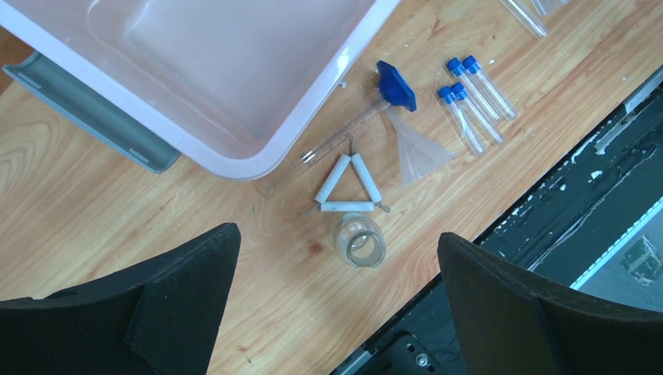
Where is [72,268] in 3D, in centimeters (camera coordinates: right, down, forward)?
(-25.3, 7.9, 33.9)

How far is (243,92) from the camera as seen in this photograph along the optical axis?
13.37 inches

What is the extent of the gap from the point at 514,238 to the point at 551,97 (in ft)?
0.536

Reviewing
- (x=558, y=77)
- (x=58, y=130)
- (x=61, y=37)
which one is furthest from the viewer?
(x=558, y=77)

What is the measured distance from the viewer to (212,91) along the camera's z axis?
13.25 inches

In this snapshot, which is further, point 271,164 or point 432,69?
point 432,69

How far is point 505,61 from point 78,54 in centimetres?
37.8

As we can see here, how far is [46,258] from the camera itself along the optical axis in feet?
1.101

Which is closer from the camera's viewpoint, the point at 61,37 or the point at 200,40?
the point at 61,37

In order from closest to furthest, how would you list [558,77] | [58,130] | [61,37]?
[61,37] → [58,130] → [558,77]

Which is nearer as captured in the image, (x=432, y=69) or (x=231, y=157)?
(x=231, y=157)

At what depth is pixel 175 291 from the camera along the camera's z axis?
94mm

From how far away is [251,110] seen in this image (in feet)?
1.121

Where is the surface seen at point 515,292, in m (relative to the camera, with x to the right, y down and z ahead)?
(0.045, 0.025, 0.082)

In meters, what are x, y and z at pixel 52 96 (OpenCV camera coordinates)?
(-0.163, -0.053, 0.204)

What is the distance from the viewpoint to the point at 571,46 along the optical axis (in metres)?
0.376

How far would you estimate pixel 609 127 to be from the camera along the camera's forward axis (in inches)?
15.36

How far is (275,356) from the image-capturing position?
36.9 cm

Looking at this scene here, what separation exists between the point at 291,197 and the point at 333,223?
0.172 feet

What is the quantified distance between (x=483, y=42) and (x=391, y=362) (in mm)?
362

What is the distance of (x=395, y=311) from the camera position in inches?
14.94

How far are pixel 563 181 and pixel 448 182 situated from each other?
0.141 metres

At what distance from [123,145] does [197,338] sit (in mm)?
151
